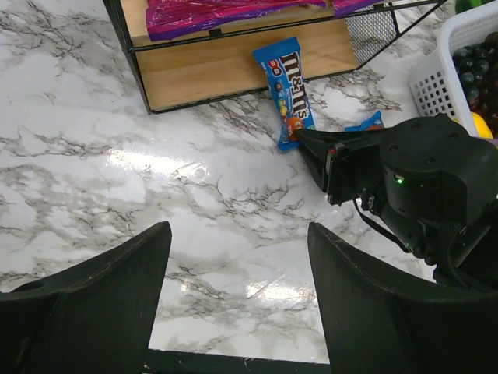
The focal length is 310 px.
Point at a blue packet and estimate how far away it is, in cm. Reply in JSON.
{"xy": [278, 58], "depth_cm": 37.1}
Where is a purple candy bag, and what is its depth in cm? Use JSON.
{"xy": [170, 19], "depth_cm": 20.4}
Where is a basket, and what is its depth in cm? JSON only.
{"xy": [434, 83], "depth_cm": 39.3}
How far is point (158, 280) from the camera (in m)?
0.131
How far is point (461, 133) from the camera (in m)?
0.206
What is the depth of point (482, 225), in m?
0.229
